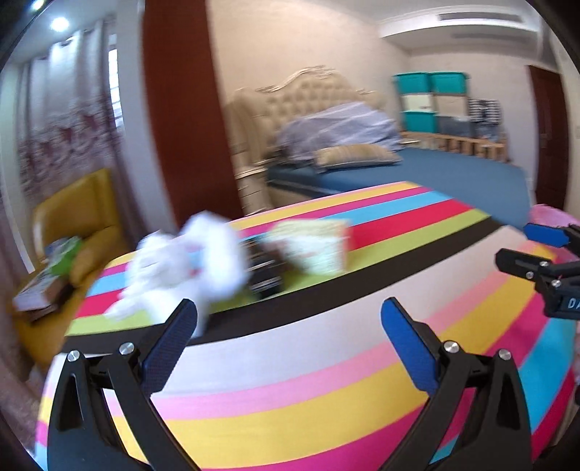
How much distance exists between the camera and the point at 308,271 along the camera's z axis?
0.837 ft

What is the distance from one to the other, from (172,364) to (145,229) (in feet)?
5.49

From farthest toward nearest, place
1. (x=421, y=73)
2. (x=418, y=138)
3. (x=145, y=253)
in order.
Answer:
(x=418, y=138), (x=421, y=73), (x=145, y=253)

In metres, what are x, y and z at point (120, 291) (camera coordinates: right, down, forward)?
(-0.269, 0.085, 0.272)

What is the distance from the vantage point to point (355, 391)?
0.12 metres

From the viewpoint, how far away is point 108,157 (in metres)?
1.13

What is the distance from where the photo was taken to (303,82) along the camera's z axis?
1808mm

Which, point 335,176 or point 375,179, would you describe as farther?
point 335,176

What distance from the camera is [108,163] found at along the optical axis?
3.750 ft

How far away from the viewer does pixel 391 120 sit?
1786 mm

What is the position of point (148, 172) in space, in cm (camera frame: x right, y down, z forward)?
(-89.6, -40.8, 116.3)

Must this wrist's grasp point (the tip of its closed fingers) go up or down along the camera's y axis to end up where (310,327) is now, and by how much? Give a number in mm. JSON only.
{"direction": "down", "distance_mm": 44}

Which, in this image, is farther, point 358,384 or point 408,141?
point 408,141

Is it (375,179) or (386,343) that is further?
(375,179)

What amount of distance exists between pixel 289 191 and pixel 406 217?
52.99 inches

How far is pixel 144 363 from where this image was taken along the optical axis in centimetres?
5.8

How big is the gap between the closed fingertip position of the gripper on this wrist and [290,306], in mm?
87

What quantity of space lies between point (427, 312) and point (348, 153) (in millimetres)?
1254

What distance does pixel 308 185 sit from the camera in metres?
1.42

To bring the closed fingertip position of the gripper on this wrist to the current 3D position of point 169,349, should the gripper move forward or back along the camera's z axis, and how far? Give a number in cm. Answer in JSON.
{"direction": "back", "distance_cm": 5.4}

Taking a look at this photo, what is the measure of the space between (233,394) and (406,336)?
0.13 m

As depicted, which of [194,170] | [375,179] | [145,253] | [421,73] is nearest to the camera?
[145,253]

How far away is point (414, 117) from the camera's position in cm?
257.6

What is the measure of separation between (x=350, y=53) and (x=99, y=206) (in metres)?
3.13

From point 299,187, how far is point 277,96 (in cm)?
97.3

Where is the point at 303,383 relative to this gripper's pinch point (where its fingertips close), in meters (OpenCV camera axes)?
(0.010, 0.069, 0.005)

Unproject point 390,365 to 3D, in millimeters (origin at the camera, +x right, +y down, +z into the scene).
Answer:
(73, 94, 133)
